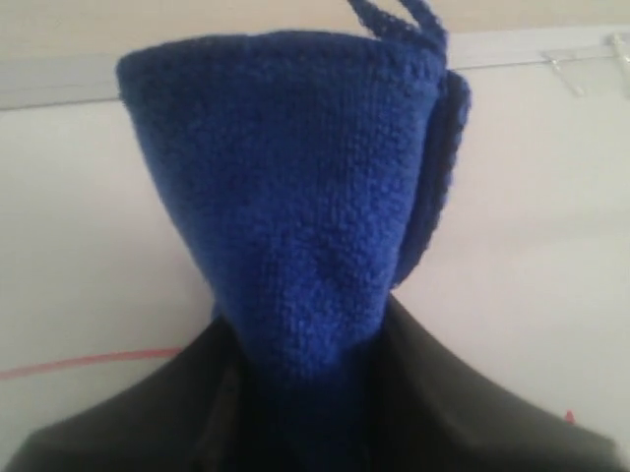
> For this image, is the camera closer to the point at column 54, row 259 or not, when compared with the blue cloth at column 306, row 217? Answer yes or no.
No.
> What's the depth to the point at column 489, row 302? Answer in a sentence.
It's 16.2 centimeters away.
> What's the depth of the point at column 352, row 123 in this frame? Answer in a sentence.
The point at column 352, row 123 sits about 7.9 centimeters away.
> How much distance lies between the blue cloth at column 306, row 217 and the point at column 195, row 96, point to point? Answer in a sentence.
I get 2.7 centimeters.
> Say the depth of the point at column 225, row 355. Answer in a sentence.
The camera is 8.9 centimeters from the point at column 225, row 355.
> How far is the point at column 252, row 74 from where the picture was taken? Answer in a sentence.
The point at column 252, row 74 sits about 7.6 centimeters away.
